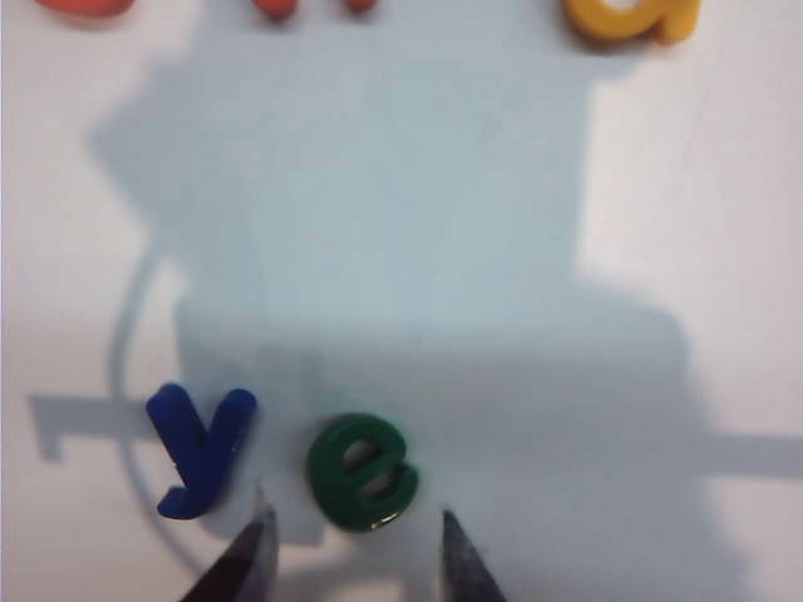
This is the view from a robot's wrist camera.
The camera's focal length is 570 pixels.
left/right + up/down from the gripper axis to the yellow letter
I need it in inches. Return JSON. Count right and down as positive.
Answer:
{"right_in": 2.0, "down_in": -2.8}
The yellow letter — how far ahead of the fingertips along the approach axis? I need it in inches. Return JSON.
Answer:
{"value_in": 1.7}
